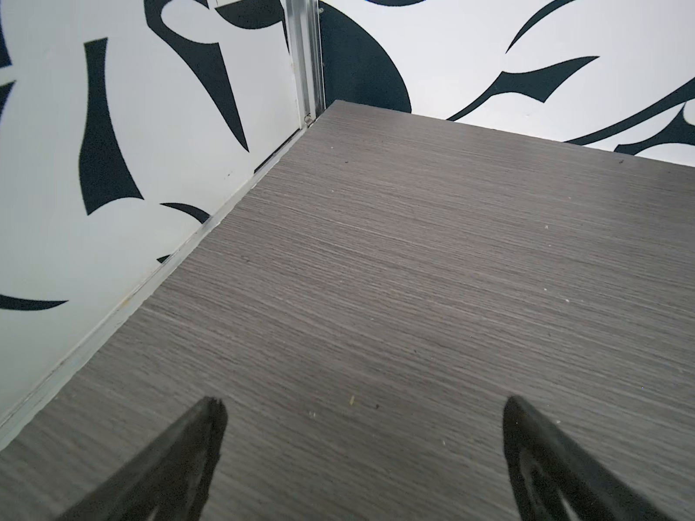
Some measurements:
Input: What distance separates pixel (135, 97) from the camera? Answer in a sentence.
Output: The range from the camera to pixel (135, 97) is 23.8 cm.
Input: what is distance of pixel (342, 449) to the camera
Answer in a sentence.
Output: Relative to the camera, pixel (342, 449) sits at a depth of 15.4 cm.
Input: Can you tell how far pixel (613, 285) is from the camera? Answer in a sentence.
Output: Seen from the camera, pixel (613, 285) lies at a depth of 21.3 cm.
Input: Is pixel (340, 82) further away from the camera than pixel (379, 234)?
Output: Yes
